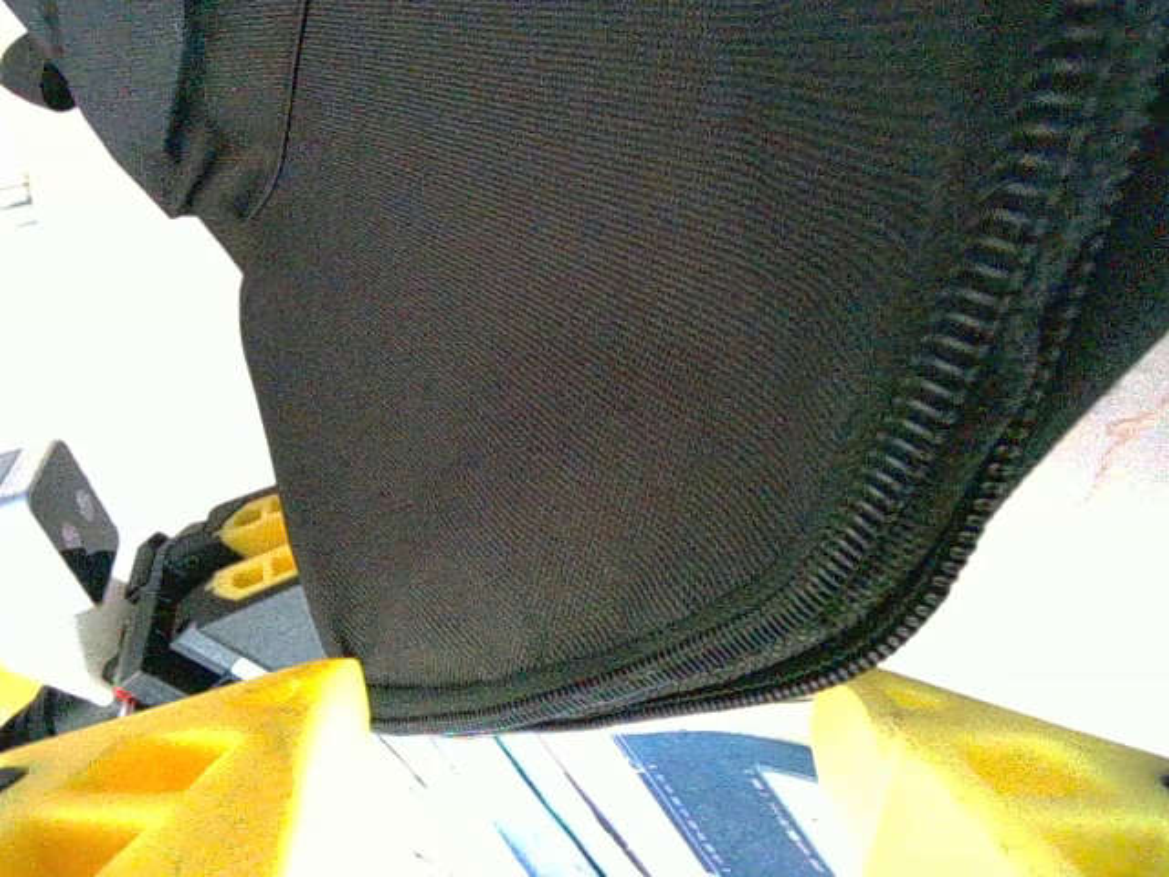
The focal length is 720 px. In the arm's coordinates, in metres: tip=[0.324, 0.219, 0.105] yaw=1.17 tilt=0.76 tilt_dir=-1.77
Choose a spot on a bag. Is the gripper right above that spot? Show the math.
Bag: at (671, 324)
Where the gripper would land: (637, 653)
Gap right in the image ≈ -0.015 m (measured parallel to the ground, though from here the point appears right of the landing spot)
Gap up in the image ≈ 0.037 m
Image right, in the arm's axes = (cos(yaw), sin(yaw)) = (cos(1.17), sin(1.17)) = (0.390, 0.921)
Image up, in the arm's axes = (-sin(yaw), cos(yaw)) = (-0.921, 0.390)
Move = gap right · image right + gap up · image up = -0.015 · (0.390, 0.921) + 0.037 · (-0.921, 0.390) = (-0.040, 0.001) m
New position = tip + move = (0.324, 0.219) + (-0.040, 0.001) = (0.284, 0.220) m
Distance to move = √((-0.040)² + 0.001²) = 0.040 m
Lined up (within 0.02 m)? 0.040 ≥ 0.02, so no
